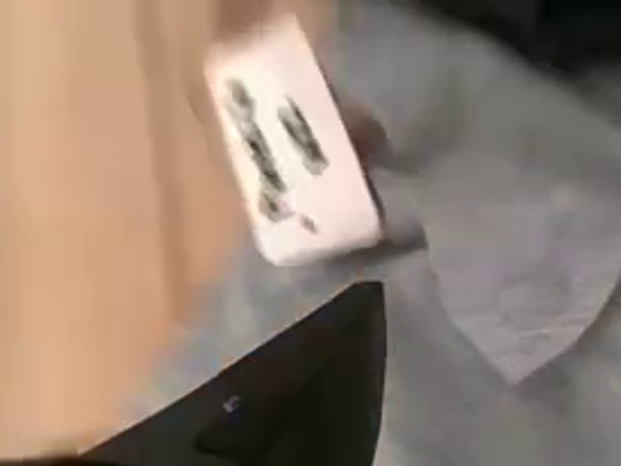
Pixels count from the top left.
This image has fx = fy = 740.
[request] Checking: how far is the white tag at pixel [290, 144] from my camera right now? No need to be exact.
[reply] 0.18m
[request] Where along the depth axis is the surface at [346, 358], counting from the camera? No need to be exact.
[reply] 0.08m
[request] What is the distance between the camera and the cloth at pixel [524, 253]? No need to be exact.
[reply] 0.15m
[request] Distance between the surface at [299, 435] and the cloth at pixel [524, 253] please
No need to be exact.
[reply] 0.10m
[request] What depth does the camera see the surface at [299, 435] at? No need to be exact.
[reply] 0.07m
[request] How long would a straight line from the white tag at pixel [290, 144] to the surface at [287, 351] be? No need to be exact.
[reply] 0.10m
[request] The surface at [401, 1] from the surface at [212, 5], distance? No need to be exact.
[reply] 0.05m
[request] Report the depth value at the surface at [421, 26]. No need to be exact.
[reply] 0.19m
